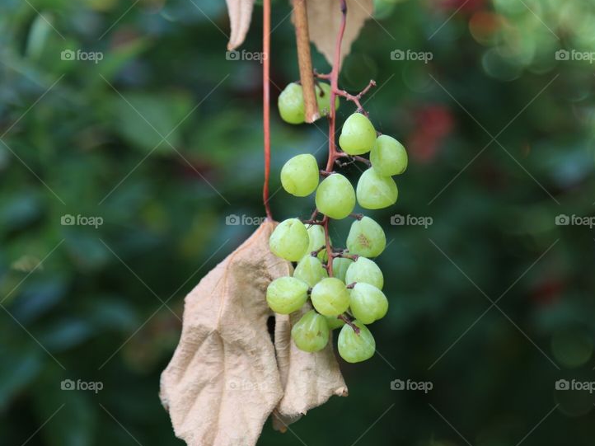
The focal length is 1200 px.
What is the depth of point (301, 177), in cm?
43.1
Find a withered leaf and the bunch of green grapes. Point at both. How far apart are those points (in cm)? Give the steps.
Withered leaf: pixel (227, 356), depth ≈ 43.8 cm
Bunch of green grapes: pixel (313, 241), depth ≈ 44.6 cm
Gap across the image ≈ 5.2 cm
Depth gap = 44.6 - 43.8 = 0.8 cm
Straight-line distance = √(gap across the image² + depth gap²) = √(5.2² + 0.8²) = 5.3 cm
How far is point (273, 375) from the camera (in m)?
0.432
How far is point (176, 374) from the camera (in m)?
0.439
